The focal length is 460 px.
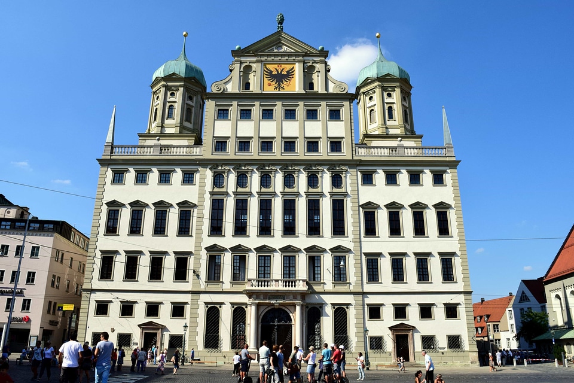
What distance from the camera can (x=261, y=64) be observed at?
46.2 meters

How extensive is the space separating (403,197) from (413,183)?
1.76 m

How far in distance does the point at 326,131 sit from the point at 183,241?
646 inches

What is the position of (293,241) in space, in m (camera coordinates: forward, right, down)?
(39.88, 0.54, 4.28)

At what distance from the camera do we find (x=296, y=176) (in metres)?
41.8

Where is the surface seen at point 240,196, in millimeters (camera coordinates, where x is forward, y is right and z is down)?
(41250, -4112, 451)

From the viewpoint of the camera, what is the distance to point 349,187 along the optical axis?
137ft

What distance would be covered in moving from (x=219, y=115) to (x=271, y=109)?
505 centimetres

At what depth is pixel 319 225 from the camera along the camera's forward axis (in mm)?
40500

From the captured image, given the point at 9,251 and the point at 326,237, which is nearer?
the point at 326,237

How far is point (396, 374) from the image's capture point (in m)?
31.5

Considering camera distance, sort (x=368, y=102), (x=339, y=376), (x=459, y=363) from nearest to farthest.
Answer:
(x=339, y=376), (x=459, y=363), (x=368, y=102)

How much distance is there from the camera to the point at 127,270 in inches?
1553

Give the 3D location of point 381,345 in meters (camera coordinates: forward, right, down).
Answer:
(37.66, 7.68, 12.47)

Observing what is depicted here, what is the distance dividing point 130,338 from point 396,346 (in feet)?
70.8

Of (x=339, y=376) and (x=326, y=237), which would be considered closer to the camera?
(x=339, y=376)

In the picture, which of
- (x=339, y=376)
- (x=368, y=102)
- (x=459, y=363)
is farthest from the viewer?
(x=368, y=102)

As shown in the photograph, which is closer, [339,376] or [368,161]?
[339,376]

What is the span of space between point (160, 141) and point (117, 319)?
18303 millimetres

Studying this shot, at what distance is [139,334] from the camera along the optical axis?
37719 millimetres

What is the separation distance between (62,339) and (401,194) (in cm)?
4395

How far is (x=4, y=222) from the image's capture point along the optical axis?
54375mm

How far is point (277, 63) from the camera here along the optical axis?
4634cm
